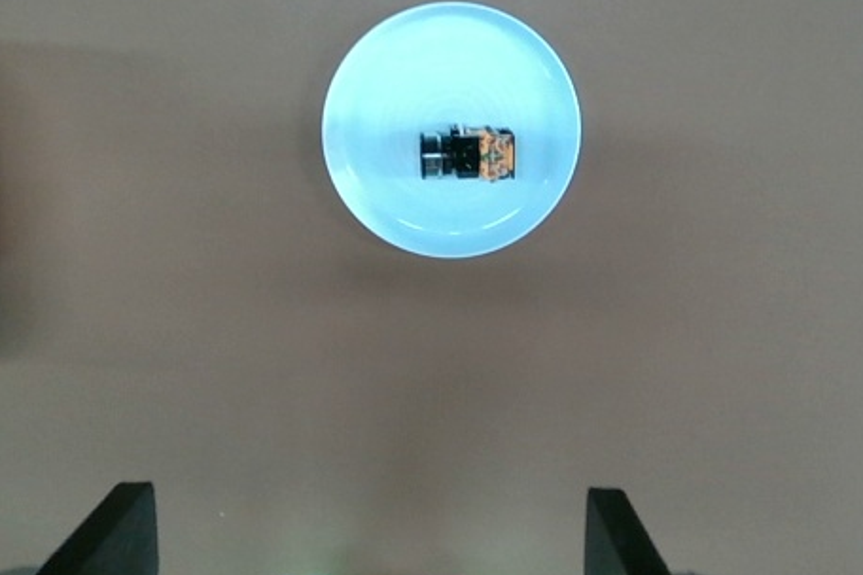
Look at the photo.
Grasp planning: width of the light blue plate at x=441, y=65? Around 7.3 in
